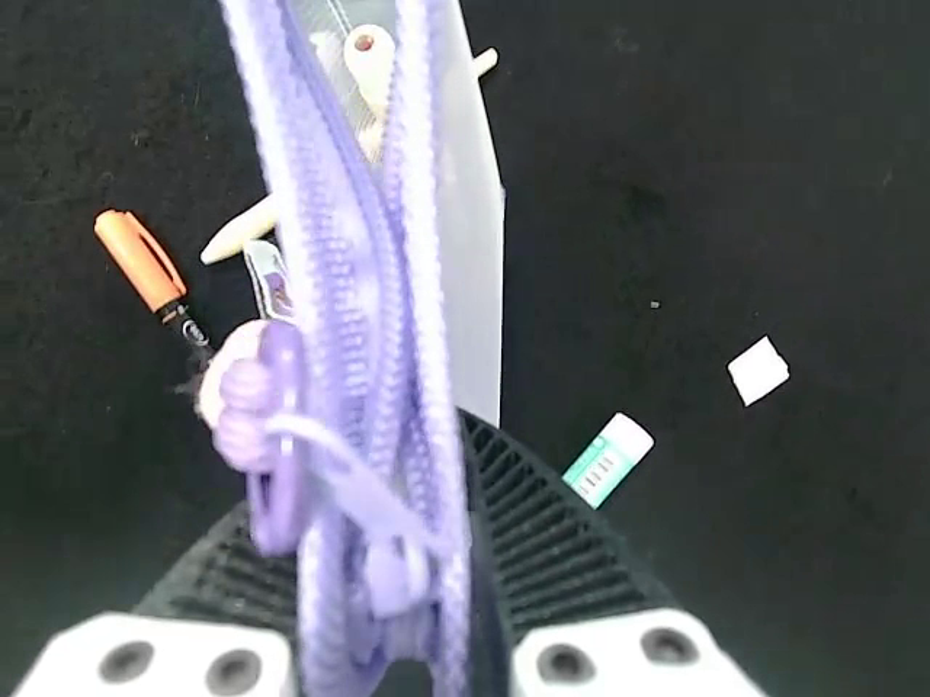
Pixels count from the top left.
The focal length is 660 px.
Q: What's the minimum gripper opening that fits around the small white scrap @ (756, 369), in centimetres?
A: About 2.4 centimetres.
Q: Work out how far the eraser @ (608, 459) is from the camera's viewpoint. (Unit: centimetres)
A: About 28.2 centimetres.
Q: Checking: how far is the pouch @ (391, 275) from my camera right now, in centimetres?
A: About 10.2 centimetres.
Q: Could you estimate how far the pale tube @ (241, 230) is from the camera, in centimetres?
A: About 26.5 centimetres.
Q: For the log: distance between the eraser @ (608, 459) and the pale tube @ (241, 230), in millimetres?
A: About 180 millimetres.
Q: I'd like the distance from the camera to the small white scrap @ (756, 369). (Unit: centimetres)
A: About 29.7 centimetres.
